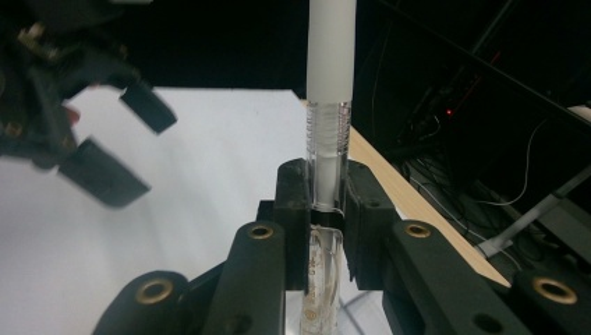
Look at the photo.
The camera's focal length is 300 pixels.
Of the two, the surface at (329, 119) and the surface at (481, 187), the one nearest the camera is the surface at (329, 119).
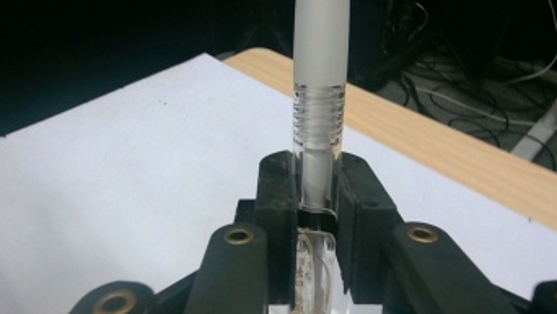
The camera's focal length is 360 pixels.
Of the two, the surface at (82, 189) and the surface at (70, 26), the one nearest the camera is the surface at (82, 189).
